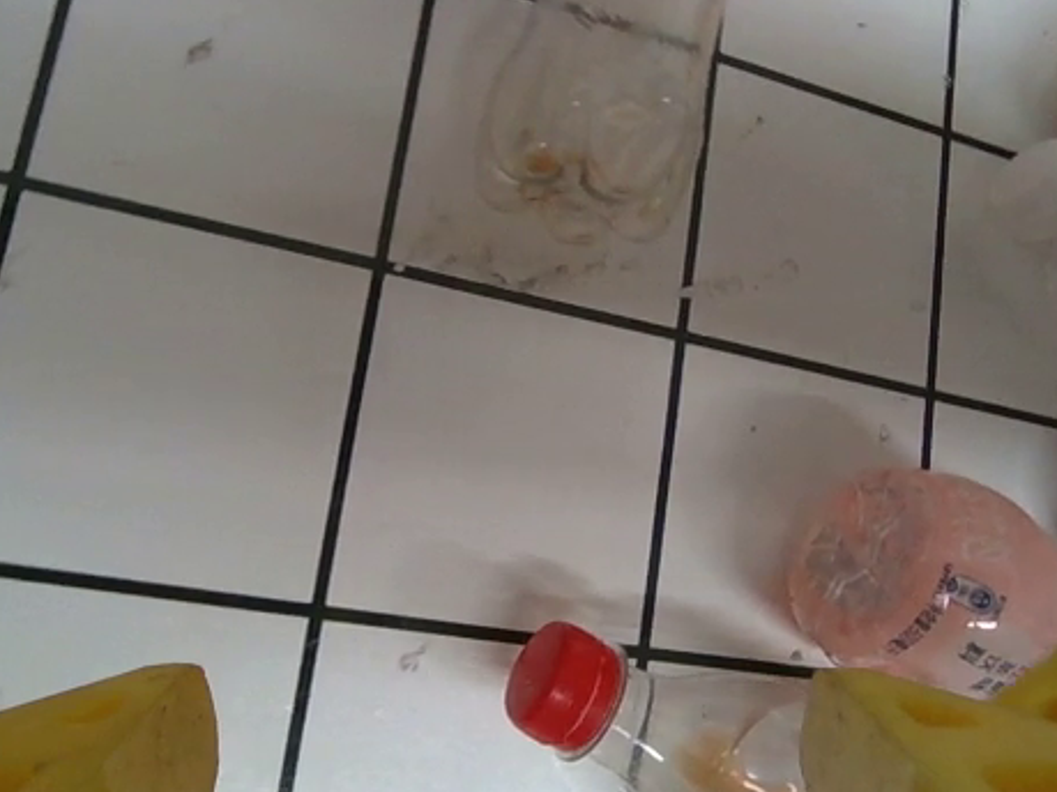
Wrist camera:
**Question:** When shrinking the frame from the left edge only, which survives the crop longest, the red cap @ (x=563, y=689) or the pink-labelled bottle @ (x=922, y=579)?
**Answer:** the pink-labelled bottle

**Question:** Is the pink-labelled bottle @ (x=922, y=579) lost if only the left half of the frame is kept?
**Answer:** yes

